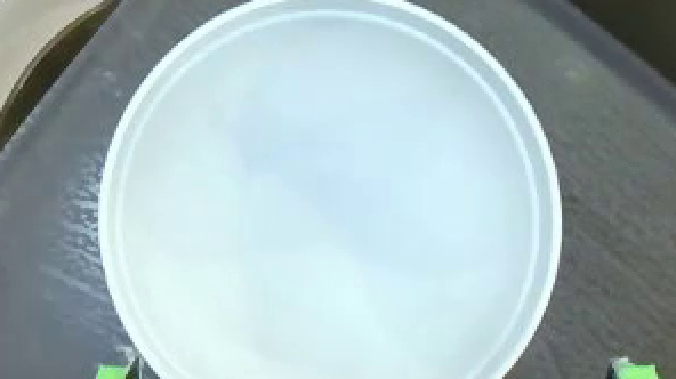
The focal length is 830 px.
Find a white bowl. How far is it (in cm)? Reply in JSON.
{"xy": [334, 218], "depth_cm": 24.2}
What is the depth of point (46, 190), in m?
0.241
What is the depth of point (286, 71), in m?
0.222
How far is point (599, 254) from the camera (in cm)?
26.2
